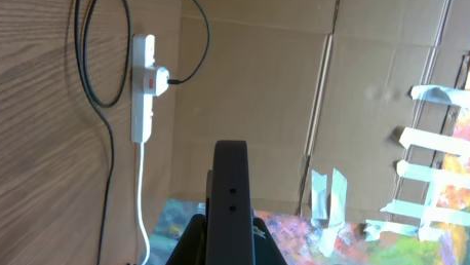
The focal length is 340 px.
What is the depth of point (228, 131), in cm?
105.0
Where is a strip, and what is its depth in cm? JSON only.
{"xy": [431, 141], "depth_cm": 101.7}
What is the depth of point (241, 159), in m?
0.100
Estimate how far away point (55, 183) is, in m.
0.387
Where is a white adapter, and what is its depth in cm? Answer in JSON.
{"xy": [151, 76], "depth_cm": 59.3}
